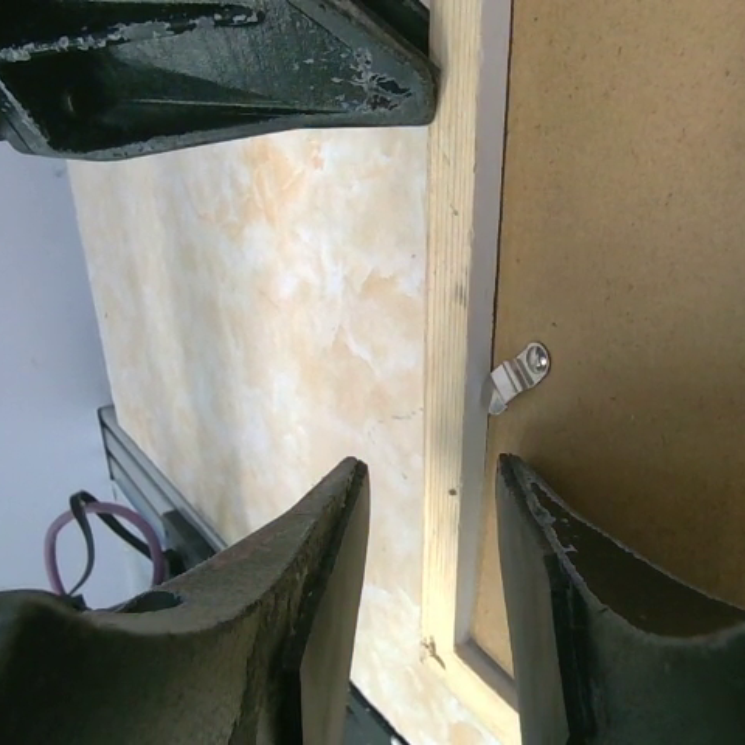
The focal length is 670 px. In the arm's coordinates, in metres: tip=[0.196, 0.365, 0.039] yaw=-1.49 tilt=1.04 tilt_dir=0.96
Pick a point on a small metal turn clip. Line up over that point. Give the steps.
Small metal turn clip: at (516, 377)
Where the gripper would land: (462, 460)
Error right in the picture ≈ 0.013 m
Error up in the picture ≈ 0.022 m
Picture right, in the arm's axes = (cos(yaw), sin(yaw)) = (cos(-1.49), sin(-1.49)) = (0.081, -0.997)
Picture up, in the arm's axes = (-sin(yaw), cos(yaw)) = (0.997, 0.081)
Move = error right × picture right + error up × picture up = 0.013 × (0.081, -0.997) + 0.022 × (0.997, 0.081) = (0.023, -0.011) m
New position = tip + move = (0.196, 0.365) + (0.023, -0.011) = (0.219, 0.354) m
Length of the move = √(0.023² + (-0.011)²) = 0.025 m
Lined up before moving (within 0.02 m)? 0.025 ≥ 0.02, so no
